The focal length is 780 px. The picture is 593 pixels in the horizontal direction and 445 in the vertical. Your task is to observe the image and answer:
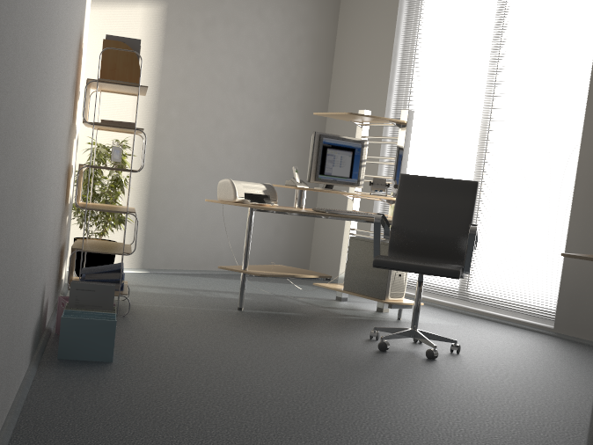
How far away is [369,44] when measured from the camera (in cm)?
756

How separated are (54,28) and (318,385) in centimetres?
189

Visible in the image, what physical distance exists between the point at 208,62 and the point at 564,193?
3.21m

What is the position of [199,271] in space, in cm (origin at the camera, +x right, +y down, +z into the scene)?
(-90, 45, 714)

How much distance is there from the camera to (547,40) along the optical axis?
618 cm

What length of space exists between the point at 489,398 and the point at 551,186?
116 inches

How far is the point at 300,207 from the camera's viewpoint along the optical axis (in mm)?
5667

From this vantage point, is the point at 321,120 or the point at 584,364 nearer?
the point at 584,364

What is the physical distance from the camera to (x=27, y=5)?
2.12 m

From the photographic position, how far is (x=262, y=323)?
4.97 meters

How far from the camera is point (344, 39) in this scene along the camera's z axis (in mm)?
7841

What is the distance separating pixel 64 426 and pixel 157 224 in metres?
4.34

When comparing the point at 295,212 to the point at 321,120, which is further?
the point at 321,120

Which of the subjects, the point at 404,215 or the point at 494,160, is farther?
the point at 494,160

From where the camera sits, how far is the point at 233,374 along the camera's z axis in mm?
3556

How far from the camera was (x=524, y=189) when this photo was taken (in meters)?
6.25

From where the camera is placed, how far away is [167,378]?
3.34 metres

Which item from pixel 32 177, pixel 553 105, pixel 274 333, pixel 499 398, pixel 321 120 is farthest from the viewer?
pixel 321 120

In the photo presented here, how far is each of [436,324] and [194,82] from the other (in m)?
3.00

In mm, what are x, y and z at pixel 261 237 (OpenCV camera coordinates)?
(-340, 151, 7593)

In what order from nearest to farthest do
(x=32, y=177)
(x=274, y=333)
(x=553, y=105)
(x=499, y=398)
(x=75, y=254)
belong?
(x=32, y=177) → (x=499, y=398) → (x=274, y=333) → (x=75, y=254) → (x=553, y=105)

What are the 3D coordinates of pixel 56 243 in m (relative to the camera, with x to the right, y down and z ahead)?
(-1.30, 0.11, 4.17)

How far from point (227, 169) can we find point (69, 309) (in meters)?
3.72
